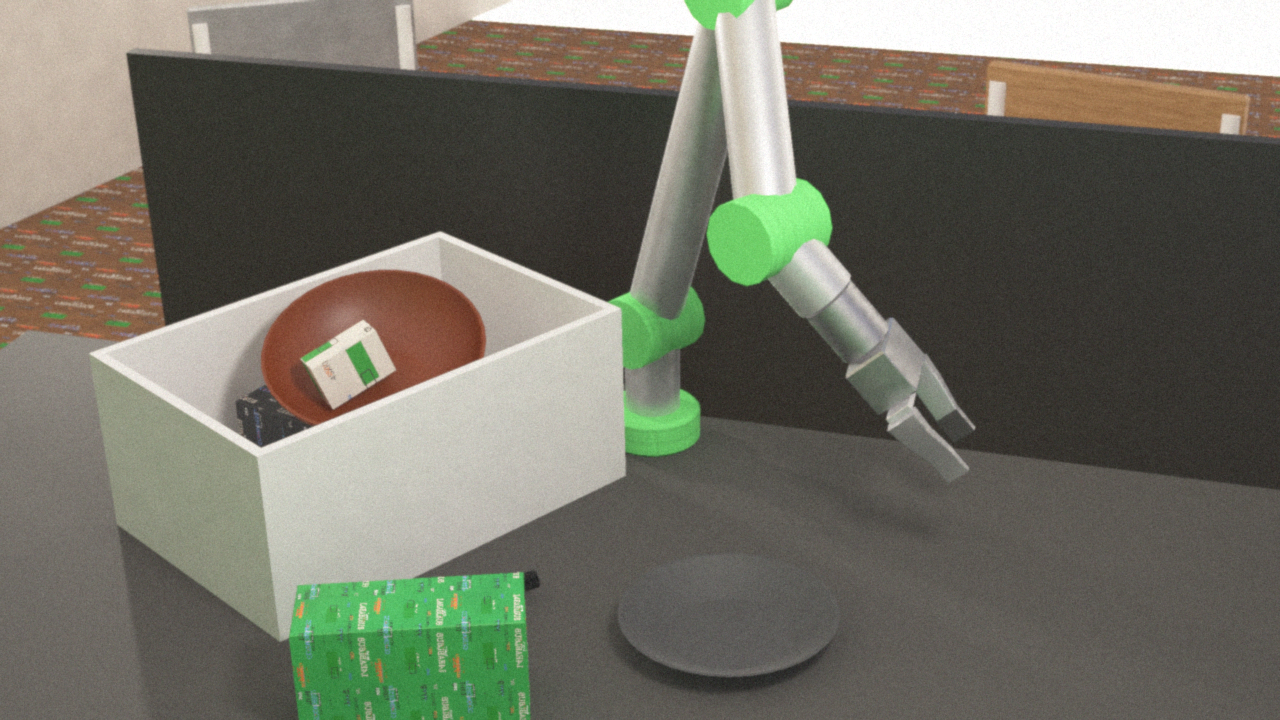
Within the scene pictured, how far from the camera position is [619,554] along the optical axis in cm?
163.7

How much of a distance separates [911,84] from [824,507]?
4.21 metres

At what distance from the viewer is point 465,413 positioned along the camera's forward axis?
1593 millimetres

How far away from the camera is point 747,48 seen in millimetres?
1516

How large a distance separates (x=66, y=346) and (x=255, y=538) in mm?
638

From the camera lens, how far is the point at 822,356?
2112 mm

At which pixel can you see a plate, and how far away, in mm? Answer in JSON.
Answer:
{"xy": [728, 614], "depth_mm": 1544}

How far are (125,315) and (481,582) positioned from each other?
10.203 ft

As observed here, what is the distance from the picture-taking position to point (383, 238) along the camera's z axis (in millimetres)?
2221

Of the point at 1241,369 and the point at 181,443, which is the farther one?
the point at 1241,369

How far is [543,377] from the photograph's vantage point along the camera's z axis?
1645 mm

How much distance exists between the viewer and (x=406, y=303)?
1725 millimetres

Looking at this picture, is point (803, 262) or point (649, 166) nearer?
point (803, 262)

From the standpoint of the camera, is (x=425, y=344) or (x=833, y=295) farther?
(x=425, y=344)

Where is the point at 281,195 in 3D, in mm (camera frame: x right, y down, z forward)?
(-422, -194, 2238)

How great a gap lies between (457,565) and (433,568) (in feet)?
0.07

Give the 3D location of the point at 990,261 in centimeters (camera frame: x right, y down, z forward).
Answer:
(37.0, -10.4, 200.4)

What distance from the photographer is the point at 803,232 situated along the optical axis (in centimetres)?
149.0
